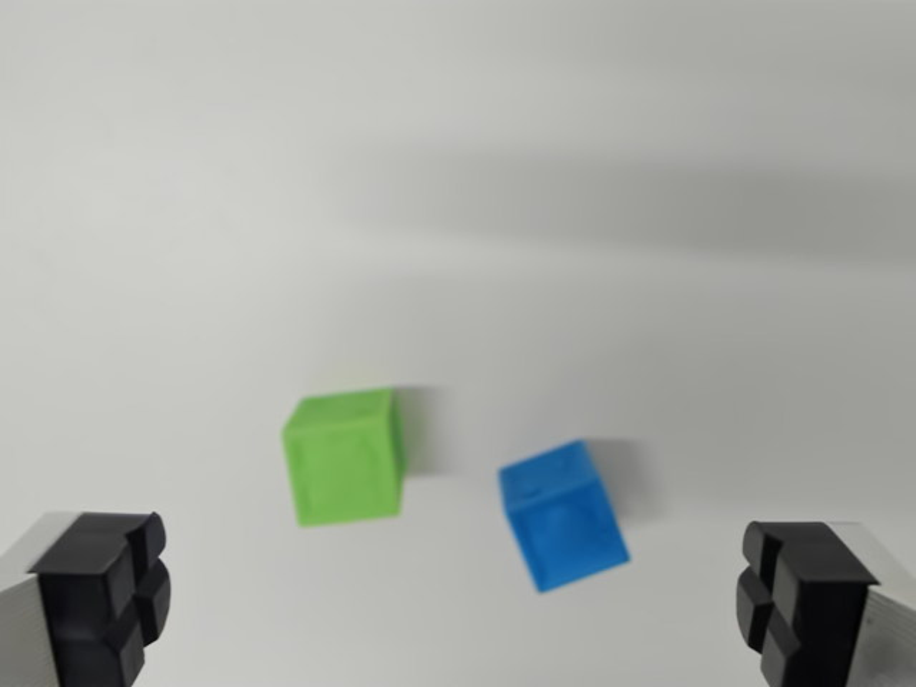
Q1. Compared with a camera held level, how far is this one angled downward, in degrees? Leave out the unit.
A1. 76

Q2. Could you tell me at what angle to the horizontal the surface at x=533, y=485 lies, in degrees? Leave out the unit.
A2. 88

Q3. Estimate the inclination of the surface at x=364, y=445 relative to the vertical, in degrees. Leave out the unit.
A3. 88

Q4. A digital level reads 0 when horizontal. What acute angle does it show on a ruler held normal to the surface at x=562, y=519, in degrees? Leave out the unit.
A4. 86

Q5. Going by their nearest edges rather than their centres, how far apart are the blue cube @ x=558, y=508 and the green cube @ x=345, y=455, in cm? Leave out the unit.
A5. 5.5

